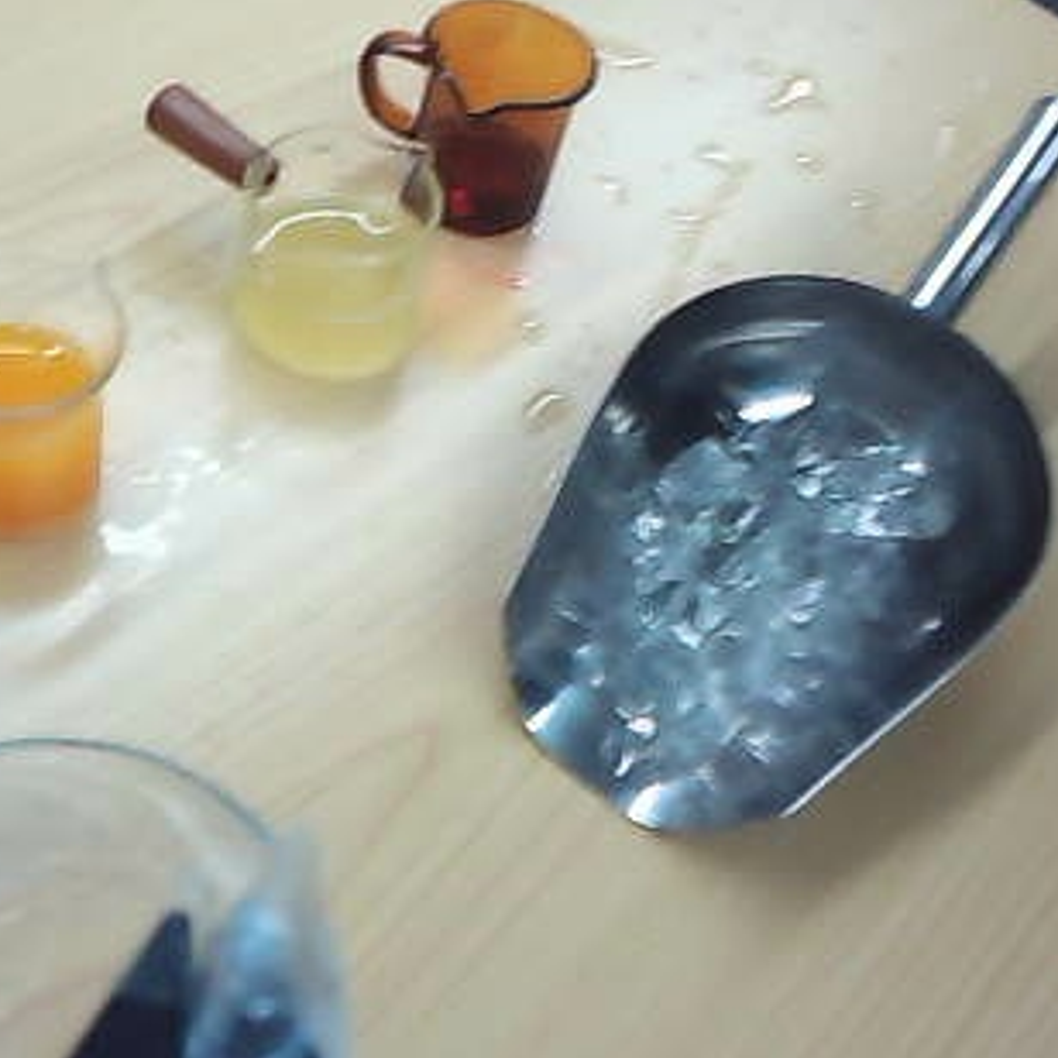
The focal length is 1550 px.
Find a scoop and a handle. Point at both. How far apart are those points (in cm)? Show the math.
Scoop: at (798, 513), depth ~ 43.5 cm
Handle: at (180, 118), depth ~ 49.2 cm
Offset in the image plane ~ 21.5 cm
Depth offset = 49.2 - 43.5 = 5.7 cm
Distance = sqrt(offset in the image plane**2 + depth offset**2) = sqrt(21.5**2 + 5.7**2) = 22.2 cm
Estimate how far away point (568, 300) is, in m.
0.524
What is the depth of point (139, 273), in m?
0.505
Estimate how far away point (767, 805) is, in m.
0.397
